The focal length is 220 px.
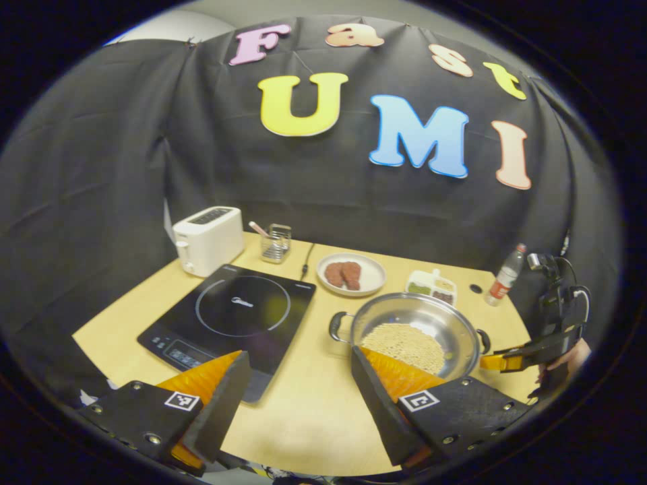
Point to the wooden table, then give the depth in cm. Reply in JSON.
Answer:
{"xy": [301, 411], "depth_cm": 24.9}

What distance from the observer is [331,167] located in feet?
2.438

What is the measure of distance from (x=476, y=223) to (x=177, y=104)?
1.520 m

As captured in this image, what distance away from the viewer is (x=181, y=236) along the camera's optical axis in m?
0.521

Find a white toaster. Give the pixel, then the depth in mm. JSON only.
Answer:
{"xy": [208, 238], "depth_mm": 546}

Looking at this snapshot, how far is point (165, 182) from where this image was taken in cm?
82.4

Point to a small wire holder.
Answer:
[275,244]

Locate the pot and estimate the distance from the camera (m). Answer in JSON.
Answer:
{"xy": [412, 330], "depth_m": 0.435}

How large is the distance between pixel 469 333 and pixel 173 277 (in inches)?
32.62

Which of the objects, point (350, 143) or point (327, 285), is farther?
point (350, 143)

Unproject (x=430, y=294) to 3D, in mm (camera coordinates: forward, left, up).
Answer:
(559, -318, -169)

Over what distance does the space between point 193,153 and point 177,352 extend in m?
0.954

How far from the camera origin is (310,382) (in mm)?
310

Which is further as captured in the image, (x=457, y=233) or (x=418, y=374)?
(x=457, y=233)

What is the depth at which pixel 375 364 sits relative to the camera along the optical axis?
0.117 metres

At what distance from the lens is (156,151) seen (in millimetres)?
715

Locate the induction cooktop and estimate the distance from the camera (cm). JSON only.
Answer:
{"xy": [231, 313], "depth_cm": 39.9}

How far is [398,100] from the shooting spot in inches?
22.58

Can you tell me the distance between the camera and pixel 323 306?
521mm

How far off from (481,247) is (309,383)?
0.855 meters

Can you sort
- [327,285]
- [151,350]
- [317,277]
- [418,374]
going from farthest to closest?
[317,277], [327,285], [151,350], [418,374]

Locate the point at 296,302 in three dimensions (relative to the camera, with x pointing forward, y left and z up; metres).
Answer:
(0.458, 0.059, -0.152)
